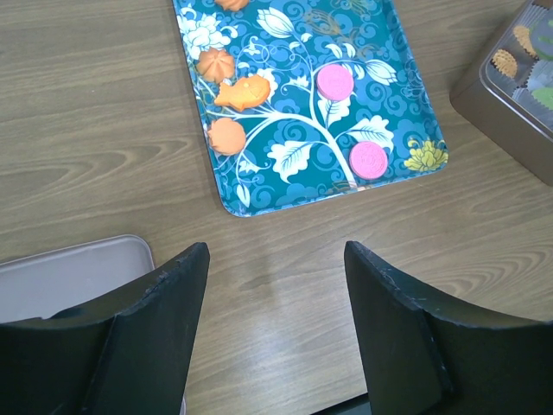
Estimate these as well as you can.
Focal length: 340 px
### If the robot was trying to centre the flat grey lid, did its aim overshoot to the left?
No

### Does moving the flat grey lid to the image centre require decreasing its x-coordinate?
No

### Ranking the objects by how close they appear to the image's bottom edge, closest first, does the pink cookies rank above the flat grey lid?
No

